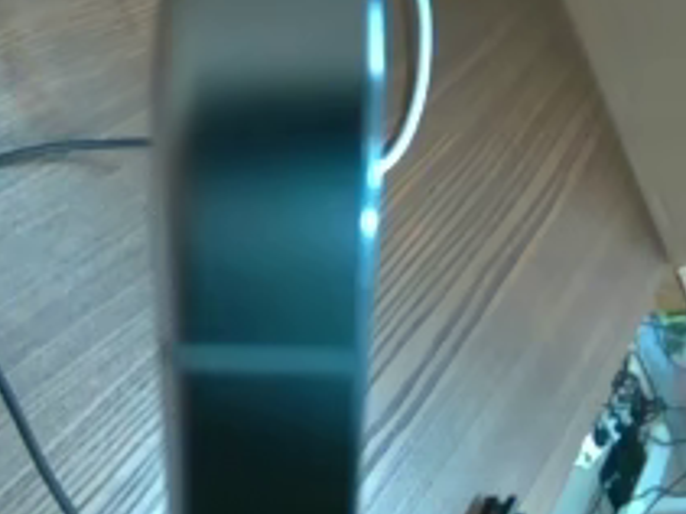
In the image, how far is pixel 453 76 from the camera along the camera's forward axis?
730mm

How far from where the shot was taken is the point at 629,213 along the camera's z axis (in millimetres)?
916

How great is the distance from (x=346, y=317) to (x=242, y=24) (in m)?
0.01

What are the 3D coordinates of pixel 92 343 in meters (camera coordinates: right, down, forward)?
(-0.109, 0.037, 0.453)

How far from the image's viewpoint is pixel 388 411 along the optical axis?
60.9 cm

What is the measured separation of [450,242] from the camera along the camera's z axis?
2.260 feet

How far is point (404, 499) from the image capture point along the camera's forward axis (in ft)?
1.99

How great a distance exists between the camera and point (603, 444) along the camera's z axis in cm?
261.9

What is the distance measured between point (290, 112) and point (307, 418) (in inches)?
0.63

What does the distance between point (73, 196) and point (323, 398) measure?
421mm

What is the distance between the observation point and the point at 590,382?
2.636ft

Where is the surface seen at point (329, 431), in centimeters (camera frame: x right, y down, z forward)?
(-0.1, 0.9, 5.5)

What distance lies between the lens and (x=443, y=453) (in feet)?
2.10

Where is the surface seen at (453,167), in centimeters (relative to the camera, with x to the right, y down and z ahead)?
(7.3, -6.0, 70.8)

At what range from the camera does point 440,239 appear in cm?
67.9

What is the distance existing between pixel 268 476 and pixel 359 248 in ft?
0.05
